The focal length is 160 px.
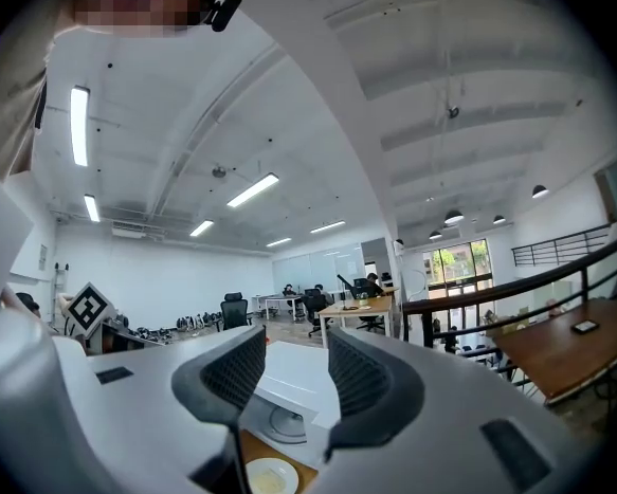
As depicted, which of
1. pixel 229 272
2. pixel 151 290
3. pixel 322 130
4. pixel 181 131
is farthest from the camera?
pixel 229 272

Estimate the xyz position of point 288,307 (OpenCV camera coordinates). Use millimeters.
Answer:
(-690, 2108, 5329)

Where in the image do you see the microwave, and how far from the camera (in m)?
(298, 382), 0.301 m

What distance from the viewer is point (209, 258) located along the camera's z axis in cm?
479.2

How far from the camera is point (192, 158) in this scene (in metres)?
2.00

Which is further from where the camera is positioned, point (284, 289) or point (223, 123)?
point (284, 289)

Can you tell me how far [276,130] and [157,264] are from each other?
15.785 feet

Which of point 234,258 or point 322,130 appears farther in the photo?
point 234,258

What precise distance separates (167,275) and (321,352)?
5362 mm

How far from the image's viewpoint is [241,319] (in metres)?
2.52

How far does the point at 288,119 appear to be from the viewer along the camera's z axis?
2.00 m

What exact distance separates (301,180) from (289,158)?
732 millimetres

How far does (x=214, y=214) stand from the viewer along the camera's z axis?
4.13 meters

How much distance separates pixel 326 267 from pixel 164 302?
5.16m

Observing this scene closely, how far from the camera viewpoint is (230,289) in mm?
4981

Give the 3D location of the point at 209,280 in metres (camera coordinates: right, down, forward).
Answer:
(-3.224, 1.096, 4.583)

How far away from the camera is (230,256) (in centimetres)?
532.9

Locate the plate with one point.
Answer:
(271, 479)

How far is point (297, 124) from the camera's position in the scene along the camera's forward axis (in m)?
2.12
